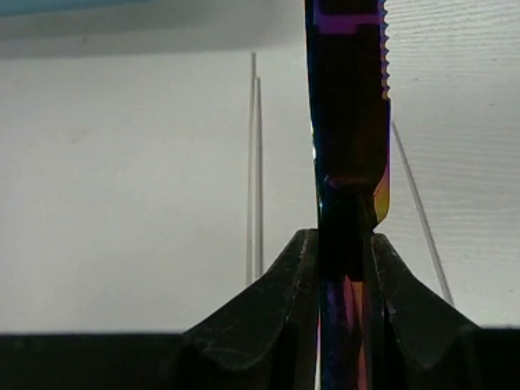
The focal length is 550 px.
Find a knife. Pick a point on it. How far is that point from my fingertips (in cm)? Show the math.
Where the fingertips would meet: pixel (340, 243), depth ≈ 14.9 cm
Knife: pixel (348, 45), depth ≈ 12.8 cm
Ahead = object depth - fingertip depth = 12.8 - 14.9 = -2.1 cm
Right of the fingertips ≈ 0.2 cm
Down from the fingertips ≈ -4.9 cm
Straight-line distance = √(ahead² + right² + down²) = √((-2.1)² + 0.2² + (-4.9)²) = 5.3 cm
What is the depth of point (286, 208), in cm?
38.8
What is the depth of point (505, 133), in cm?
31.2
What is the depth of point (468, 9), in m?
0.318
